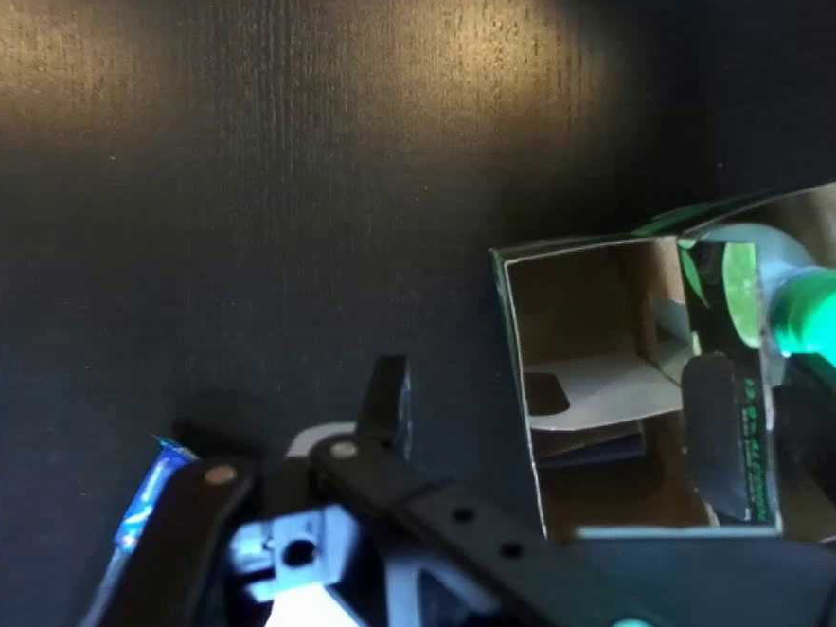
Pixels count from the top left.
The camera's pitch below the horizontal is 81 deg.
